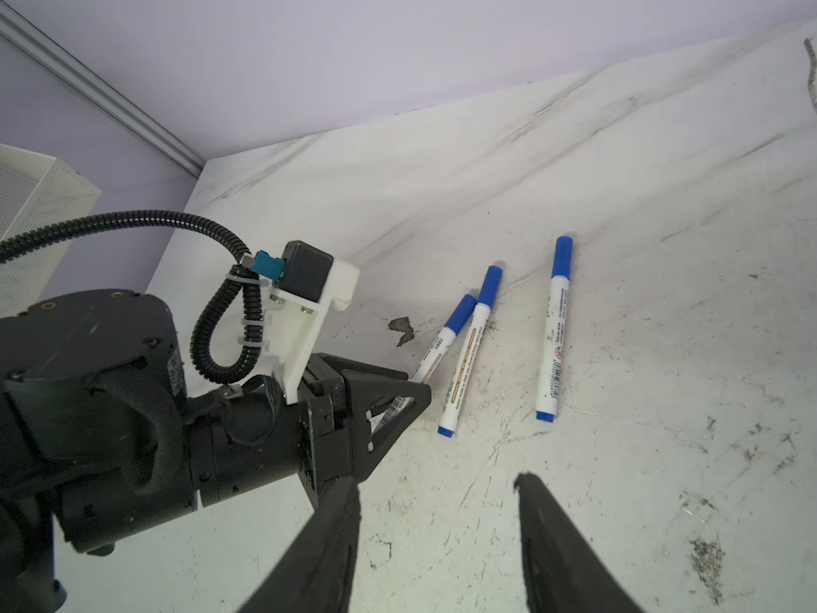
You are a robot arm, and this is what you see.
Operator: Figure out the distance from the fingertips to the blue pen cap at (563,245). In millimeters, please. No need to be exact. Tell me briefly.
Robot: approx 232 mm
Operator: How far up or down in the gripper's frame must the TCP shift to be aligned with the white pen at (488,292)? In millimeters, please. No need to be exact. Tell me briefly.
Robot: It's 41 mm down.
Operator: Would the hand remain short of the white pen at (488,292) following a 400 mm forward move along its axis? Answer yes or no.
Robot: no
